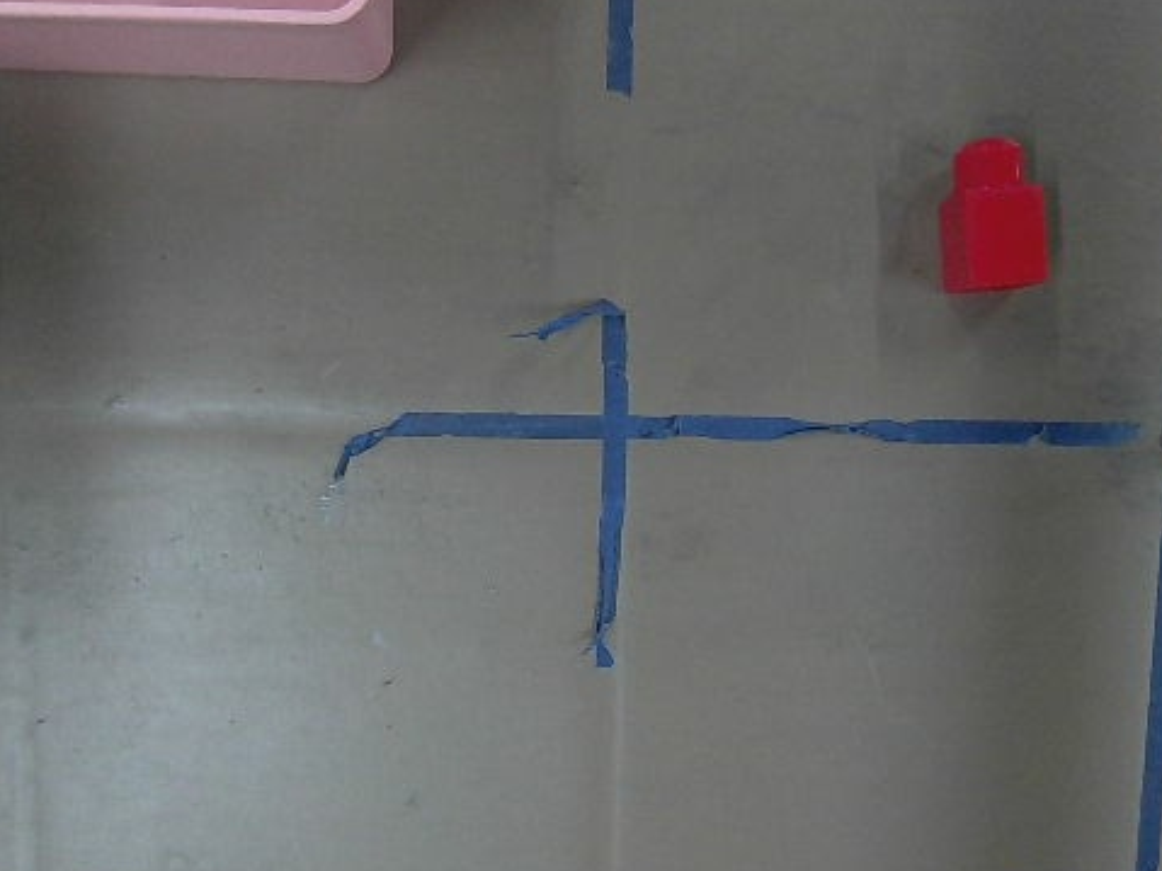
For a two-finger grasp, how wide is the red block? About 4.0 centimetres.
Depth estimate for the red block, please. About 43.5 centimetres.
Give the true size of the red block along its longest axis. About 6.0 centimetres.
